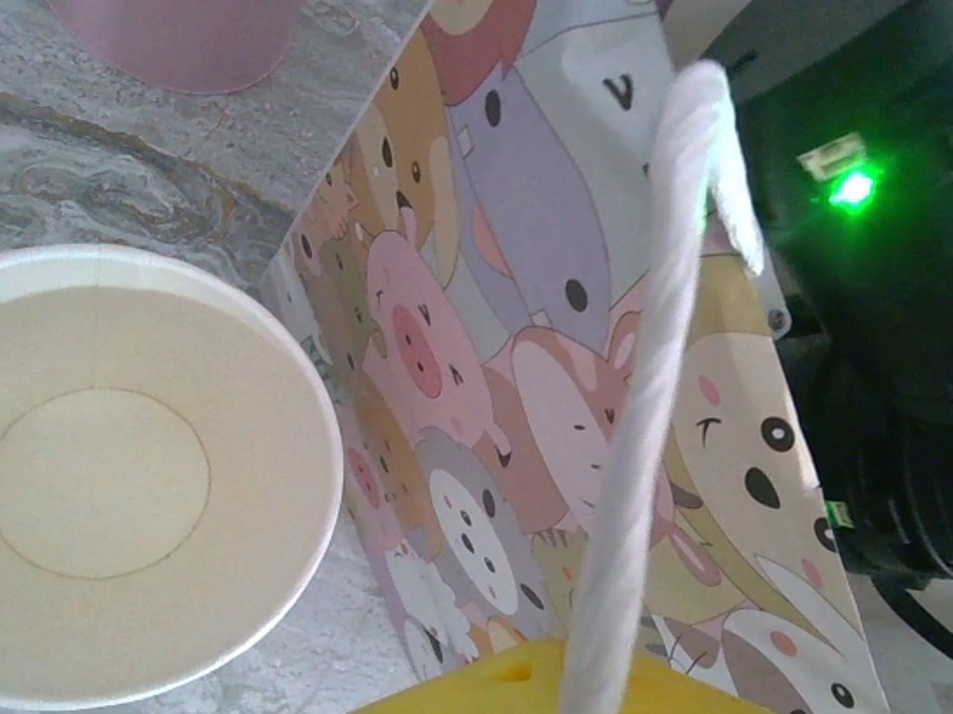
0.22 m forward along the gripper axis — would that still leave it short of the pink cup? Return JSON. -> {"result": true}
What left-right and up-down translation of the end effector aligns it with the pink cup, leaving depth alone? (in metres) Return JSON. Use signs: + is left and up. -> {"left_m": 0.172, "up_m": 0.093}
